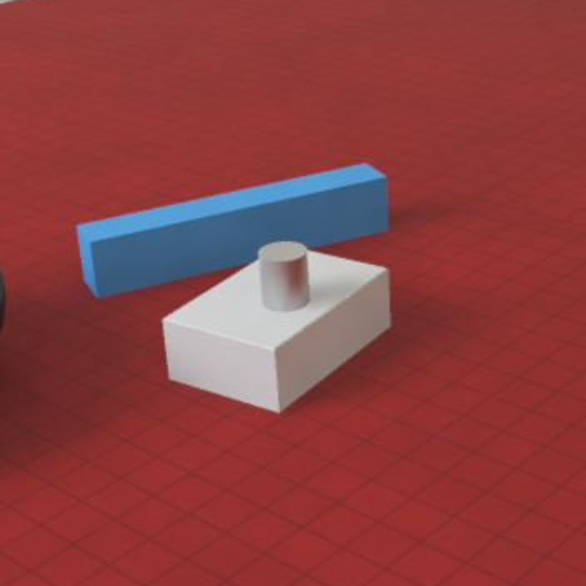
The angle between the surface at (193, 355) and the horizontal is 90 degrees.
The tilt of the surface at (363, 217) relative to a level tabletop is 90 degrees.
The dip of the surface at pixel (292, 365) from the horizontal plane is 90 degrees.
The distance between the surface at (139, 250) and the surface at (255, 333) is 0.105 m.
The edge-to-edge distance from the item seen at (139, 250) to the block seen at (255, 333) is 0.041 m.
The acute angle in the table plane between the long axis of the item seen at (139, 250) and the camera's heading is 68 degrees.
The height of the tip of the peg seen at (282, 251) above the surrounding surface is 0.019 m.
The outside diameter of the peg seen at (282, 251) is 0.017 m.
